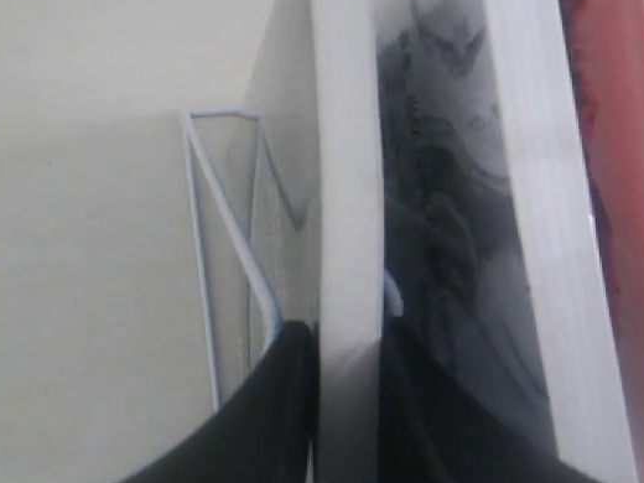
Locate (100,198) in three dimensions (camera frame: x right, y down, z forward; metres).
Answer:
(-0.107, -0.021, 0.299)

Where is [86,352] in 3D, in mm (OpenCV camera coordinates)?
(-110, 52, 292)

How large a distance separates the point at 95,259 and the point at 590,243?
0.240m

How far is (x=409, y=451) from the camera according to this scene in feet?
0.256

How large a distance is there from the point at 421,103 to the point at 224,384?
205mm

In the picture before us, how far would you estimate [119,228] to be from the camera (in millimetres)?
300

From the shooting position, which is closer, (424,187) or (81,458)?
(424,187)

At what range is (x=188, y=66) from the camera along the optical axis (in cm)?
31.4

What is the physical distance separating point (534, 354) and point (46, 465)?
250 millimetres

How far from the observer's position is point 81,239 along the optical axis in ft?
0.970

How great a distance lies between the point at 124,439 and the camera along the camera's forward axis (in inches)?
11.56

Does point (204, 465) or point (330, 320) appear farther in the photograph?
point (330, 320)

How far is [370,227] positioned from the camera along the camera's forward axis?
0.353ft

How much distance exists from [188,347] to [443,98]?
21.1cm

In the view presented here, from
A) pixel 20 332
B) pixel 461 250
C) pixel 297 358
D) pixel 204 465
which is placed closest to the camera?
pixel 204 465

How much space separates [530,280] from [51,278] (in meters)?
0.243

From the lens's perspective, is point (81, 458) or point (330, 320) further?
point (81, 458)

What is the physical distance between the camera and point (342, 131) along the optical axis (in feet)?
0.363

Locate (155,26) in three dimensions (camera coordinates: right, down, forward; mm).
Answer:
(-84, -109, 312)

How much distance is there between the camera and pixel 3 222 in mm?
288

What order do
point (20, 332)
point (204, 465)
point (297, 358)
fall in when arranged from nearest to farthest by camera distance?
1. point (204, 465)
2. point (297, 358)
3. point (20, 332)

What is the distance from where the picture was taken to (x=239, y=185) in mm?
312

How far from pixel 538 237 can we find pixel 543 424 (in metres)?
0.035
